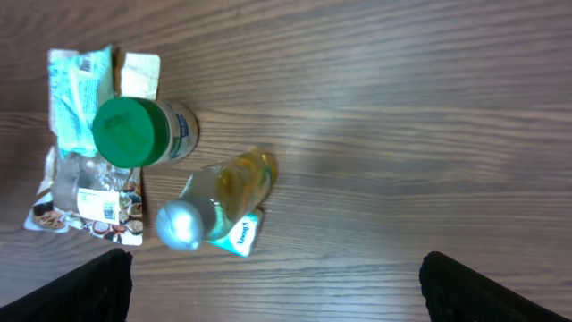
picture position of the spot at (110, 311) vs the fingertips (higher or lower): Lower.
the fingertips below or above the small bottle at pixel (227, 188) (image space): Below.
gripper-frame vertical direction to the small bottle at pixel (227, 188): Down.
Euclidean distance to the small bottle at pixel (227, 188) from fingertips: 11.7 centimeters.
